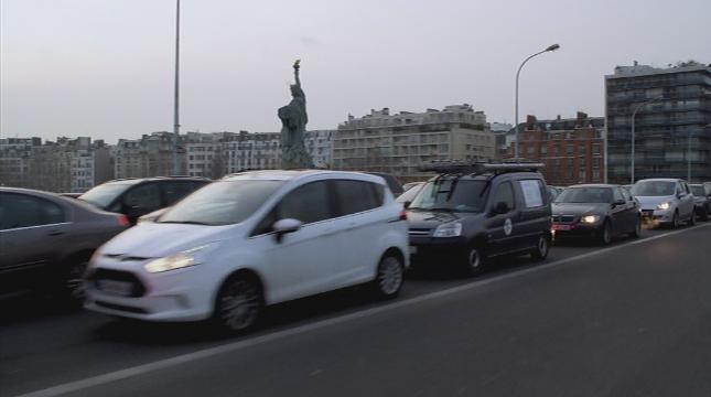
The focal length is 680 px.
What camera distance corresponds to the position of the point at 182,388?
489cm

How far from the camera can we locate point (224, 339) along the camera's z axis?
21.0 feet

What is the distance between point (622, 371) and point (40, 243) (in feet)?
19.9

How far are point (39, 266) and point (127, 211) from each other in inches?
140

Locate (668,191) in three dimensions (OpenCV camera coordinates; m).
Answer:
(10.27, -0.24, 22.28)

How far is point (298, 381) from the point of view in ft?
16.6

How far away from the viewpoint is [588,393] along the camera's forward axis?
479cm

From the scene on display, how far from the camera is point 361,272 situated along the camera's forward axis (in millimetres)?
8086

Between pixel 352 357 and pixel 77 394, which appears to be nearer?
pixel 77 394

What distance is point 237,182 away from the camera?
302 inches

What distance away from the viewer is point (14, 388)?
4930 mm

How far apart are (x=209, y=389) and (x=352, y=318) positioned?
277cm

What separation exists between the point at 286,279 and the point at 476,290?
343 centimetres

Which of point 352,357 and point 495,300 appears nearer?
point 352,357

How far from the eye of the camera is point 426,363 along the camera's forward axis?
5559 mm

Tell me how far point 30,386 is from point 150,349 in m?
1.23

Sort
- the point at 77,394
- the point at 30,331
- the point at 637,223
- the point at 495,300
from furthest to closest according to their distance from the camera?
the point at 637,223 > the point at 495,300 > the point at 30,331 > the point at 77,394

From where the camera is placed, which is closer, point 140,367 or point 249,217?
point 140,367

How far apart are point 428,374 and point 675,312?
13.0 feet

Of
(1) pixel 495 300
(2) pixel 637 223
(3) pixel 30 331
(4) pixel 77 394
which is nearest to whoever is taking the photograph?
(4) pixel 77 394

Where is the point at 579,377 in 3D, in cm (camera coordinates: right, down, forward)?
(170, 136, 516)

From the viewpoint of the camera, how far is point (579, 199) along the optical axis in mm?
17109

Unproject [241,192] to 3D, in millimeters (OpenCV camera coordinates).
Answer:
(-1225, -65, 7328)
